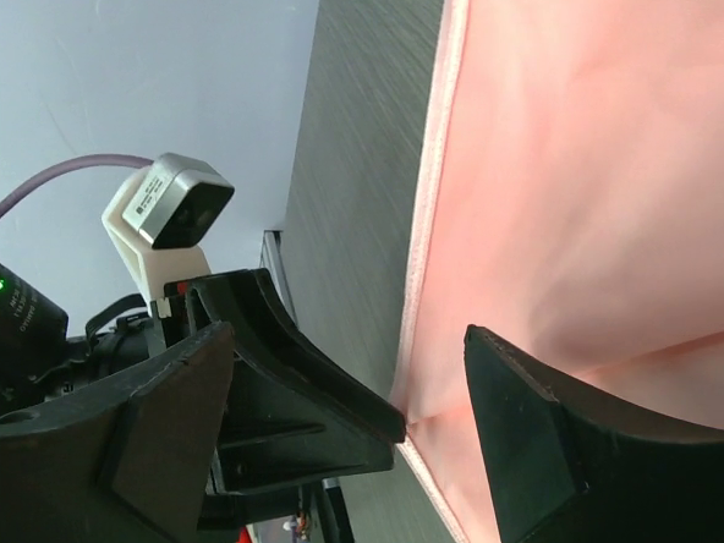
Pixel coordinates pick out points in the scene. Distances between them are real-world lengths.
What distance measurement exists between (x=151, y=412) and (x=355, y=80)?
276mm

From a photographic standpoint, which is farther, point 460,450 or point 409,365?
point 409,365

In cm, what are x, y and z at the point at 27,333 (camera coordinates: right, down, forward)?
(-15.3, 2.8, 21.4)

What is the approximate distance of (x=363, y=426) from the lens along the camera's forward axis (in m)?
0.222

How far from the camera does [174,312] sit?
222mm

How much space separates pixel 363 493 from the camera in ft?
1.086

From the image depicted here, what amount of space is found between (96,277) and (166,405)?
23.29 inches

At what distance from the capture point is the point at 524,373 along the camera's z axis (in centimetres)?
10.0

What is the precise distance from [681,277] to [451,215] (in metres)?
0.102

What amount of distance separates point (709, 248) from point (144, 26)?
0.459 m

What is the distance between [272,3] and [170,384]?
42.6 cm

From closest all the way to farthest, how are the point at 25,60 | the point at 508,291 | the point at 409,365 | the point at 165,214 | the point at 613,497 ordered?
the point at 613,497 → the point at 508,291 → the point at 165,214 → the point at 409,365 → the point at 25,60

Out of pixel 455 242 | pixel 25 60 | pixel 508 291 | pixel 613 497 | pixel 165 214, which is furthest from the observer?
pixel 25 60

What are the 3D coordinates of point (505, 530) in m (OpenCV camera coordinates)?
(0.032, 0.059, 0.107)

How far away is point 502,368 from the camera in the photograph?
11.1 centimetres

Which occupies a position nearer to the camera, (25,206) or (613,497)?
(613,497)

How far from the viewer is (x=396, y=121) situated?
260 mm

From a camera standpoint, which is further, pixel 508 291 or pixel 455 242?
pixel 455 242

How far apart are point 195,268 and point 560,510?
0.710ft

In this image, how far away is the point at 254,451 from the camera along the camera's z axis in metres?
0.225

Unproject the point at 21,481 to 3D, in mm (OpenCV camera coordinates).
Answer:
(-40, 25, 55)

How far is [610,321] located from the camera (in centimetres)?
13.4

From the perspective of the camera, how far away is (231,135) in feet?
1.690
